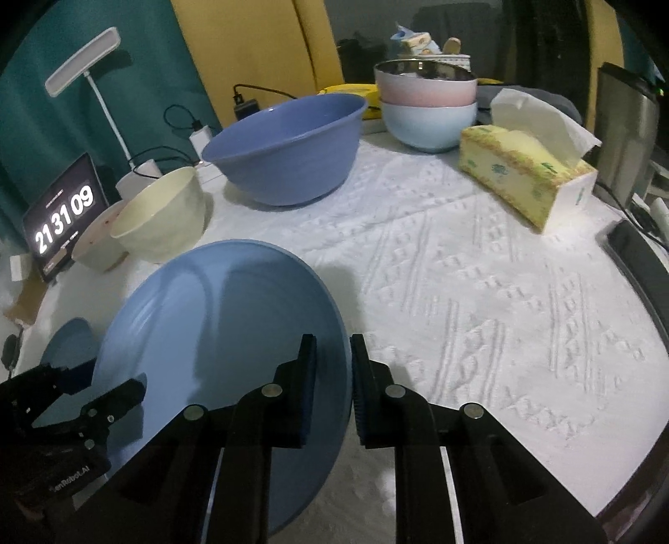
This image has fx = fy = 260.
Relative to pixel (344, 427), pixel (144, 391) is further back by 0.053 m.
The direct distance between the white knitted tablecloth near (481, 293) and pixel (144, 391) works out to 0.242 m.
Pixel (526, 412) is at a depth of 0.091 m.
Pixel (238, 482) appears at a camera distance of 0.040 m.
